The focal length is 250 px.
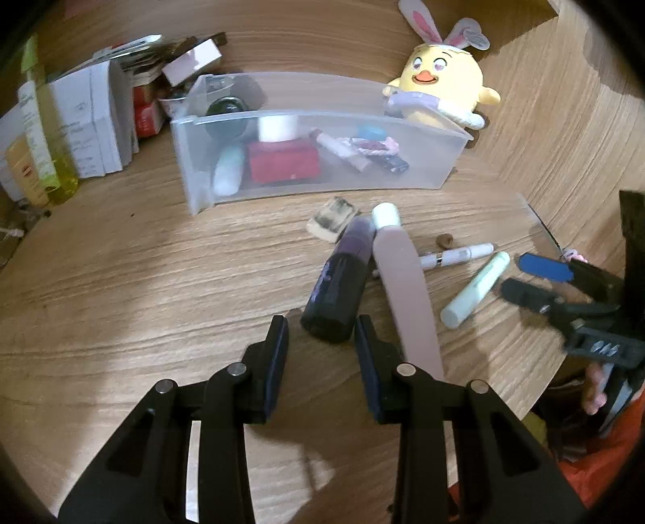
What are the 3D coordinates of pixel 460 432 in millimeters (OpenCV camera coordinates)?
(44, 55, 56)

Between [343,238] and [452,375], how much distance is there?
0.364 feet

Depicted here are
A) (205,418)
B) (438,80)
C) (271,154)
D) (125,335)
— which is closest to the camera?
(205,418)

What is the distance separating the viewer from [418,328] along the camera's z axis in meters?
0.12

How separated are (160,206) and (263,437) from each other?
0.609 ft

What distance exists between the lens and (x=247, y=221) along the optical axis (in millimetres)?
175

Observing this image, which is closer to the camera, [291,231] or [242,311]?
[242,311]

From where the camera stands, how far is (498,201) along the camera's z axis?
270 mm

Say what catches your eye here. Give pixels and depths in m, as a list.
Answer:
- dark bottle (341, 278): 0.127 m
- bin (323, 186): 0.201 m
- pink tube (403, 282): 0.138 m

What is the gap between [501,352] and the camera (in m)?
0.14

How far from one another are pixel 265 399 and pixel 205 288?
9.2 centimetres

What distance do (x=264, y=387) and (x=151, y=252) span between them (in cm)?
13.4

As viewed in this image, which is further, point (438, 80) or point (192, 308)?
point (438, 80)

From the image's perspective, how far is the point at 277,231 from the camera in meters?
0.17

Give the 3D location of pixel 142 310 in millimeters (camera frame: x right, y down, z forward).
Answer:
(-109, 30, 119)

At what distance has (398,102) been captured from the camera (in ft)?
0.94

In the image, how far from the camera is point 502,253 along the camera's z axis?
0.608 ft

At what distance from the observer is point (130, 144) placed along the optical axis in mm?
198
